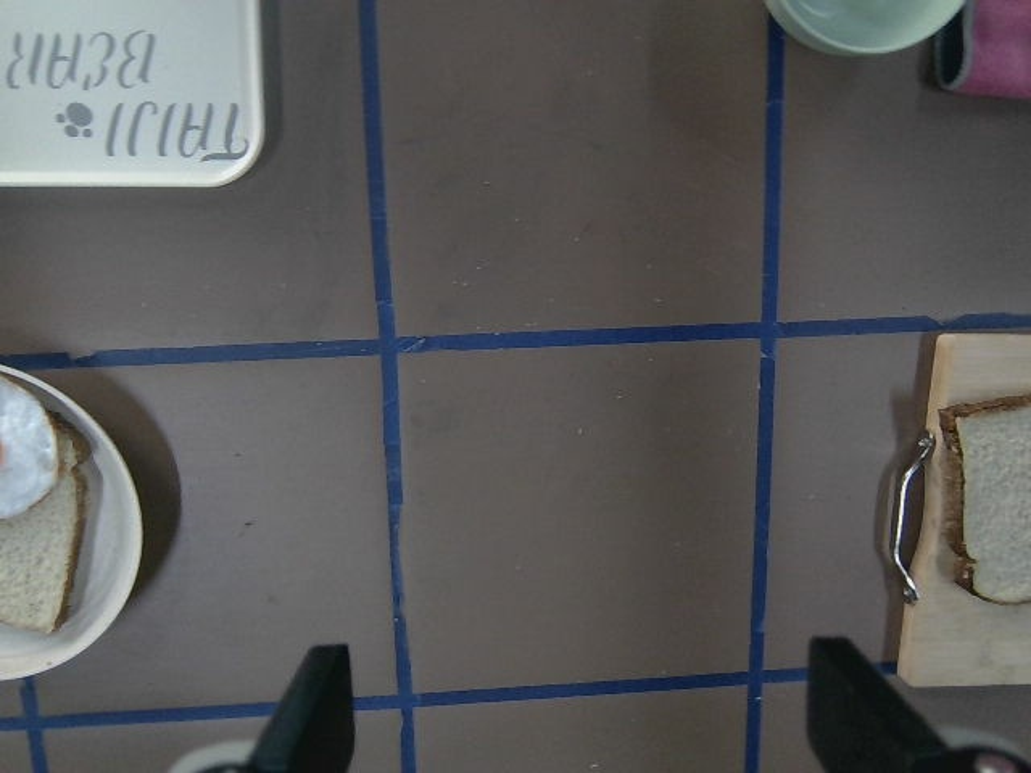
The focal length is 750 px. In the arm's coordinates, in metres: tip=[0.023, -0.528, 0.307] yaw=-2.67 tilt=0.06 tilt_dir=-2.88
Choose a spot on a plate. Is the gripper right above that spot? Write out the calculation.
Plate: pixel (113, 538)
Spot straight below the gripper: (508, 417)
Offset right in the picture ~ -0.248 m
Offset up in the picture ~ -0.068 m
Picture right, in the arm's axes = (cos(yaw), sin(yaw)) = (cos(-2.67), sin(-2.67)) = (-0.891, -0.454)
Picture up, in the arm's axes = (-sin(yaw), cos(yaw)) = (0.454, -0.891)
Move = offset right * picture right + offset up * picture up = -0.248 * (-0.891, -0.454) + (-0.068) * (0.454, -0.891) = (0.190, 0.173) m
Goal = tip + move = (0.023, -0.528) + (0.190, 0.173) = (0.213, -0.355) m
Distance to move = sqrt(0.190**2 + 0.173**2) = 0.257 m
Lined up (within 0.02 m)? 0.257 >= 0.02, so no
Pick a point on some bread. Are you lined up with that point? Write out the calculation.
Bread: pixel (41, 540)
Spot straight below the gripper: (508, 417)
Offset right in the picture ~ -0.285 m
Offset up in the picture ~ -0.064 m
Picture right, in the arm's axes = (cos(yaw), sin(yaw)) = (cos(-2.67), sin(-2.67)) = (-0.891, -0.454)
Picture up, in the arm's axes = (-sin(yaw), cos(yaw)) = (0.454, -0.891)
Move = offset right * picture right + offset up * picture up = -0.285 * (-0.891, -0.454) + (-0.064) * (0.454, -0.891) = (0.225, 0.186) m
Goal = tip + move = (0.023, -0.528) + (0.225, 0.186) = (0.248, -0.342) m
Distance to move = sqrt(0.225**2 + 0.186**2) = 0.292 m
Lined up (within 0.02 m)? 0.292 >= 0.02, so no
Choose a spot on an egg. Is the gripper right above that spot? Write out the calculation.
Egg: pixel (26, 430)
Spot straight below the gripper: (508, 417)
Offset right in the picture ~ -0.280 m
Offset up in the picture ~ 0.006 m
Picture right, in the arm's axes = (cos(yaw), sin(yaw)) = (cos(-2.67), sin(-2.67)) = (-0.891, -0.454)
Picture up, in the arm's axes = (-sin(yaw), cos(yaw)) = (0.454, -0.891)
Move = offset right * picture right + offset up * picture up = -0.280 * (-0.891, -0.454) + 0.006 * (0.454, -0.891) = (0.252, 0.122) m
Goal = tip + move = (0.023, -0.528) + (0.252, 0.122) = (0.275, -0.406) m
Distance to move = sqrt(0.252**2 + 0.122**2) = 0.280 m
Lined up (within 0.02 m)? 0.280 >= 0.02, so no
